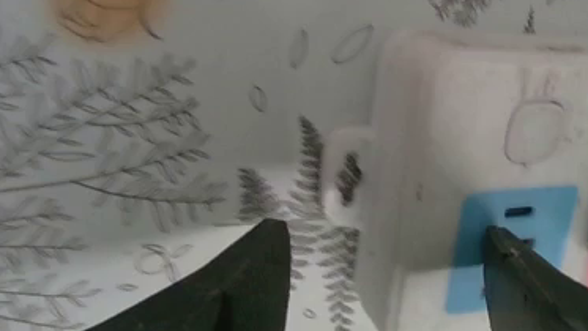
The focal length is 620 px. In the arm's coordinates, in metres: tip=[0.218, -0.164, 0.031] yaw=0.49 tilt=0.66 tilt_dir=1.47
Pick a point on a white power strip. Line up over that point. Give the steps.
White power strip: at (574, 87)
Where the gripper would land: (383, 234)
Error right in the image ≈ 0.039 m
Error up in the image ≈ 0.036 m
Image right, in the arm's axes = (cos(yaw), sin(yaw)) = (cos(0.49), sin(0.49)) = (0.882, 0.471)
Image up, in the arm's axes = (-sin(yaw), cos(yaw)) = (-0.471, 0.882)
Move = error right · image right + error up · image up = 0.039 · (0.882, 0.471) + 0.036 · (-0.471, 0.882) = (0.017, 0.050) m
Goal = tip + move = (0.218, -0.164) + (0.017, 0.050) = (0.235, -0.114) m
Length of the move = √(0.017² + 0.050²) = 0.053 m
Lined up before the move (within 0.02 m)? 0.053 ≥ 0.02, so no
